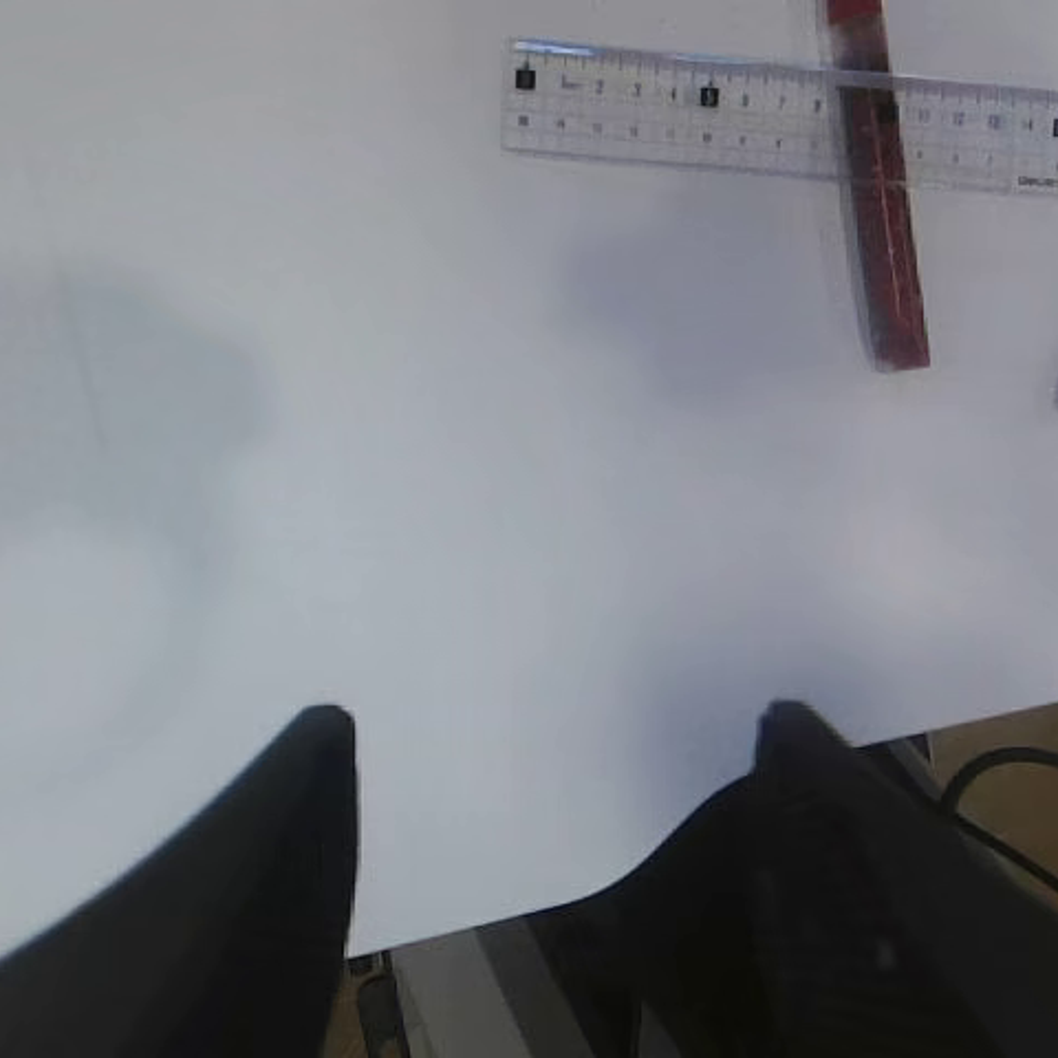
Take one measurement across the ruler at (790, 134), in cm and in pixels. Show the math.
True span ~ 2.9 cm
Endpoints: (787, 174), (797, 66)
Span in pixels = sqrt((797 - 787)**2 + (174 - 66)**2) = 108 px
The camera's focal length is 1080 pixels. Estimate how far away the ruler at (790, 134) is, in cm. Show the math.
Depth = focal length * true span / span in pixels = 1080 * 2.9 / 108 = 29.0 cm
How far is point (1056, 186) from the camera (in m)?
0.31
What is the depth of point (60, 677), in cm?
27.8
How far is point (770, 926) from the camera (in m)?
0.11
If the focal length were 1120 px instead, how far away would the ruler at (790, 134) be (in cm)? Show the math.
Depth = focal length * true span / span in pixels = 1120 * 2.9 / 108 = 30.1 cm
